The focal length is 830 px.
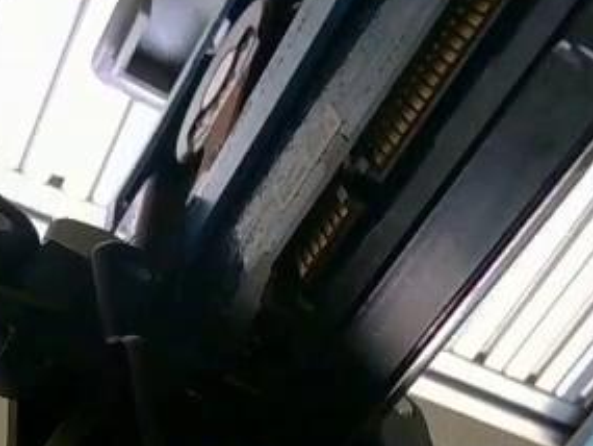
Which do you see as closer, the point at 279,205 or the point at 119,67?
the point at 279,205

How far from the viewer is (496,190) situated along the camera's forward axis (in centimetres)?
10.3

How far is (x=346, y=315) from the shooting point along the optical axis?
11.0 centimetres

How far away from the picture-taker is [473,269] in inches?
4.14

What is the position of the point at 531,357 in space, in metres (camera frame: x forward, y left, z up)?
(0.522, -0.144, -0.084)

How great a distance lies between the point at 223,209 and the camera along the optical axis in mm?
142

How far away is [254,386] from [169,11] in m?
0.314

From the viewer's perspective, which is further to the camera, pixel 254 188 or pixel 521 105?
pixel 254 188

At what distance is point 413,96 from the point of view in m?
0.108

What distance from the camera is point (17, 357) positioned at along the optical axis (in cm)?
10.5

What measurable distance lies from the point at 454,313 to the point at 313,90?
4.5 cm

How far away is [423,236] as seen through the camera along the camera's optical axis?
0.346ft

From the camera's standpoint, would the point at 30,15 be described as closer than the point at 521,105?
No

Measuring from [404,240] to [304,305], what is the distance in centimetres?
1.7

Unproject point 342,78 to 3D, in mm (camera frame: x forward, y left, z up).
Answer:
(125, -6, 21)

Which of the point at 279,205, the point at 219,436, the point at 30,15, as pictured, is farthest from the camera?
the point at 30,15

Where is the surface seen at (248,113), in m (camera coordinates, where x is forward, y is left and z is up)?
(0.149, 0.009, 0.019)

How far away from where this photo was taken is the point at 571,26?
9.8cm

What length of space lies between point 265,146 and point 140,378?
0.189 feet

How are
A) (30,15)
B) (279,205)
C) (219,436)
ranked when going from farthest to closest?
(30,15), (279,205), (219,436)

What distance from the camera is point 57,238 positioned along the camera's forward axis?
0.403ft

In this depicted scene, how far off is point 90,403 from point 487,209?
5.4cm

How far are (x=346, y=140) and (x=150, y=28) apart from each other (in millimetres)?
307
